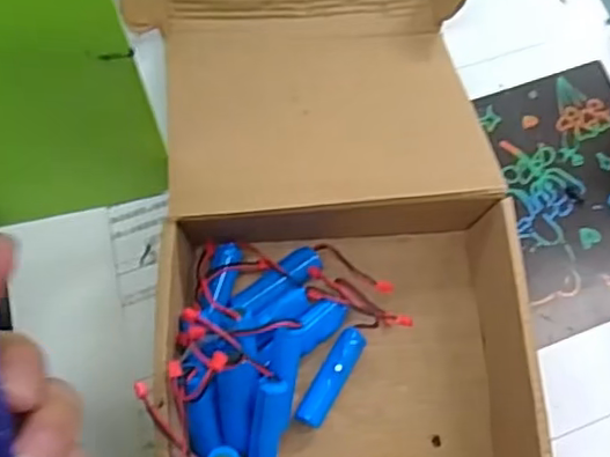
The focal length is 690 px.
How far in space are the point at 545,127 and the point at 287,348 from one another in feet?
0.663

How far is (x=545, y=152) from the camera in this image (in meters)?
0.394

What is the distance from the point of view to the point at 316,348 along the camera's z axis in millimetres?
351

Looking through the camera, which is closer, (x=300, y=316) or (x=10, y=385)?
(x=10, y=385)

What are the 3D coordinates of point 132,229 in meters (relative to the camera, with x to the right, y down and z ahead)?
(-0.092, 0.001, 0.372)

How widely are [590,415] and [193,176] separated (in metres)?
0.237

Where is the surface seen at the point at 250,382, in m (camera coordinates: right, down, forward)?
(-0.025, 0.071, 0.316)

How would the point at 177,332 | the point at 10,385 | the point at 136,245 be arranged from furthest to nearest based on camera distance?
the point at 136,245, the point at 177,332, the point at 10,385

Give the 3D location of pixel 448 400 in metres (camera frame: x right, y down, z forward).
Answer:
(0.074, 0.089, 0.350)

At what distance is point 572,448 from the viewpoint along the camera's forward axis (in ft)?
1.139

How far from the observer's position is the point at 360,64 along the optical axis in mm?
393

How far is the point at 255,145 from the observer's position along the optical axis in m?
0.356

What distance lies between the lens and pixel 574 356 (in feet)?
1.181

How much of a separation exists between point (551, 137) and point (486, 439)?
17.6cm

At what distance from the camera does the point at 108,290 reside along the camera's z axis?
0.357 metres

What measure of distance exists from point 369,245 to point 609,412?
152 millimetres

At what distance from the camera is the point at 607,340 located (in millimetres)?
362

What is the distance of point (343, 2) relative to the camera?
0.404m

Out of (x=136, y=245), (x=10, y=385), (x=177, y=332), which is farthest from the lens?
(x=136, y=245)

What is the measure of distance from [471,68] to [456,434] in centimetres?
20.9

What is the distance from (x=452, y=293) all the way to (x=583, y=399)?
87 millimetres

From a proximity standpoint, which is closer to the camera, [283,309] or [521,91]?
[283,309]
